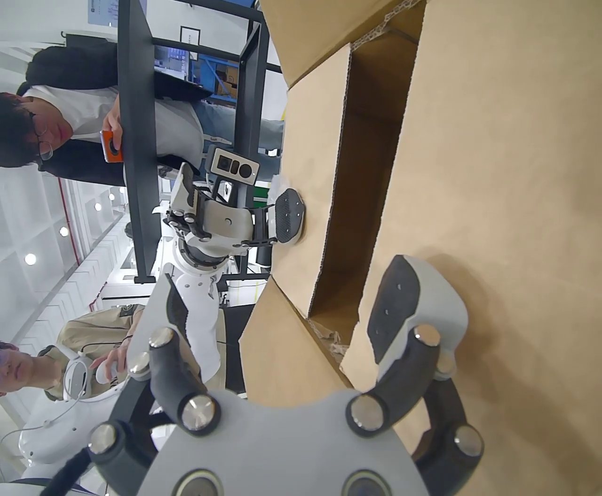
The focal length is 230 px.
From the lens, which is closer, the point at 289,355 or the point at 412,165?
the point at 412,165

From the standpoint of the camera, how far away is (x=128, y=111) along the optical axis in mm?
538

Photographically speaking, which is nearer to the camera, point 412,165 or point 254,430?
point 254,430

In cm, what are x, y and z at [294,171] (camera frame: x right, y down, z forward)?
(0.0, -8.5, 24.2)

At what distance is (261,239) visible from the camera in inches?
10.25

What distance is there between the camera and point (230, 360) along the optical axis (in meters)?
0.85

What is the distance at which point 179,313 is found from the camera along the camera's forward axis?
0.308 feet

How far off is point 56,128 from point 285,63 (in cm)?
78.0

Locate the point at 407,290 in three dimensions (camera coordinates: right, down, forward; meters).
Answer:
(0.042, 0.015, 0.084)

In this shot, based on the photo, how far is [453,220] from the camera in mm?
91

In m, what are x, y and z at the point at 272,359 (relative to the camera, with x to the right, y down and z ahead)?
(-0.025, 0.120, 0.251)

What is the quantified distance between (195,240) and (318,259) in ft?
0.48

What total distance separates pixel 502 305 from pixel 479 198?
39mm

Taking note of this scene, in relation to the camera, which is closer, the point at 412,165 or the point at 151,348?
the point at 151,348

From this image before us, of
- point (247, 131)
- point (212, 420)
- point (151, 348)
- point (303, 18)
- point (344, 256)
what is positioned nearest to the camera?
point (212, 420)

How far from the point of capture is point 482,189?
3.17 inches

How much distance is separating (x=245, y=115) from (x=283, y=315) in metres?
0.71

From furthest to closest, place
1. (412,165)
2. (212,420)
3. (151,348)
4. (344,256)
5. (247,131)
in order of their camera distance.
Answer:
(247,131) > (344,256) > (412,165) > (151,348) > (212,420)

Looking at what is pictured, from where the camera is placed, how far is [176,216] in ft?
0.74

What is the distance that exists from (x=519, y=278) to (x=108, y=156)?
74.3cm

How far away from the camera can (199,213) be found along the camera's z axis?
0.737 ft

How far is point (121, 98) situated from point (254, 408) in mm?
749

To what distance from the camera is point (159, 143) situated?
0.81 meters
